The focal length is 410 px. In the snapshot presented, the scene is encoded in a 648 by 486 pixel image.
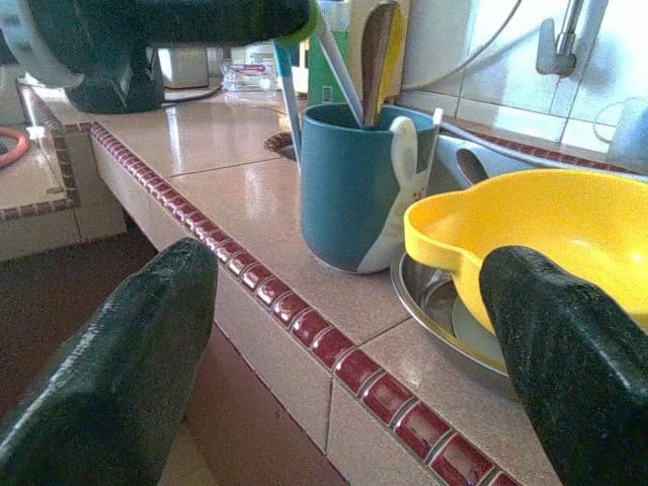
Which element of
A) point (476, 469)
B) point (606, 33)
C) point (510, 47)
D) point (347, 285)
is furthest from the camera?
point (510, 47)

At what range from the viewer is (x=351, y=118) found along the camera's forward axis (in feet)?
0.905

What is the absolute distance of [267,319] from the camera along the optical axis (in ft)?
0.801

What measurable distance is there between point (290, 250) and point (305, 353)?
0.092 meters

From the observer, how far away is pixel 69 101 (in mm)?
720

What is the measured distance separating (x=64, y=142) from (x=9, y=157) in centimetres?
24.4

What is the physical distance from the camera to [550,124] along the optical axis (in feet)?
2.045

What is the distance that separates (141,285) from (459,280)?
0.465ft

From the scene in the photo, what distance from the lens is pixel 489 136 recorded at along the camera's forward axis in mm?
633

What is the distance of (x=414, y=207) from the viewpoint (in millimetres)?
204

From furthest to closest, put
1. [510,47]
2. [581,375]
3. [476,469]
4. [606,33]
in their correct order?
[510,47] → [606,33] → [476,469] → [581,375]

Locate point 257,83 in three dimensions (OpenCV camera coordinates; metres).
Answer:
(-0.140, -0.315, 0.839)

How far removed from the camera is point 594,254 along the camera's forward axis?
8.40 inches

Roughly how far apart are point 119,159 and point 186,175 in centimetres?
11.7

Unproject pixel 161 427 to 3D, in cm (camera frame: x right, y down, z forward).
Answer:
(-2.7, 3.2, 6.7)

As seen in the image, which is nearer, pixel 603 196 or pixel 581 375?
pixel 581 375

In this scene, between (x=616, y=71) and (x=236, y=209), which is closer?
(x=236, y=209)

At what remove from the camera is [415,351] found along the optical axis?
0.675 feet

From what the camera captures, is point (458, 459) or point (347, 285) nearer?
point (458, 459)

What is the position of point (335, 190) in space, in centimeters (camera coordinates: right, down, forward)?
(0.6, -2.6, 23.3)

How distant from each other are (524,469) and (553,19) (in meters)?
0.567

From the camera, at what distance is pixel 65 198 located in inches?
23.80

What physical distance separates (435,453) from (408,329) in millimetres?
69
